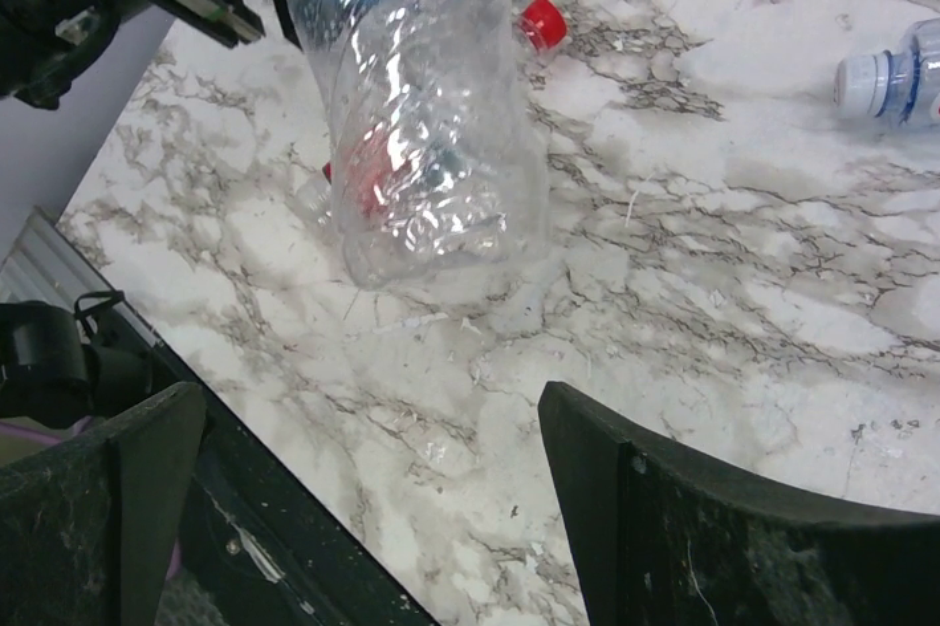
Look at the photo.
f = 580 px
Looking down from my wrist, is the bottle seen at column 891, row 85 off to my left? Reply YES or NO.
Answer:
NO.
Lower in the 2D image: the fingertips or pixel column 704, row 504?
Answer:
Pixel column 704, row 504.
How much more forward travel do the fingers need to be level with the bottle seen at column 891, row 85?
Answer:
19.5 cm.
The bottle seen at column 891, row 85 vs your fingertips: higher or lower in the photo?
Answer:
Higher.
